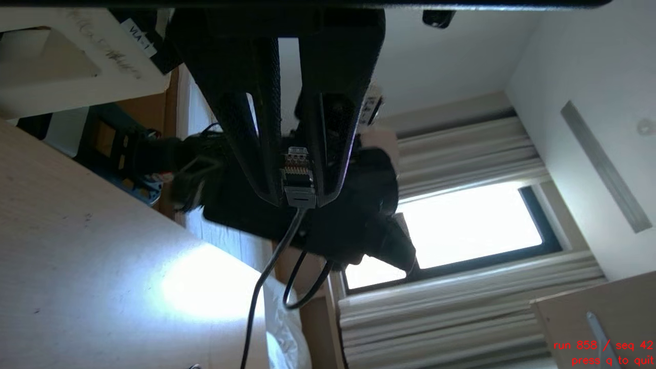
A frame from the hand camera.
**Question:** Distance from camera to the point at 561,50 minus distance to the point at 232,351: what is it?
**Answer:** 1.79m

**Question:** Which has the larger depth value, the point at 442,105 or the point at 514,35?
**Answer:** the point at 442,105

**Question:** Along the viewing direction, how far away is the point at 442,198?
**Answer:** 3.28m

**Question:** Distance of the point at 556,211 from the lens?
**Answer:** 3.02m

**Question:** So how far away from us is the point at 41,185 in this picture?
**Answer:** 0.38m

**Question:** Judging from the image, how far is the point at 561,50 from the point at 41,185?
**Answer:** 3.26m

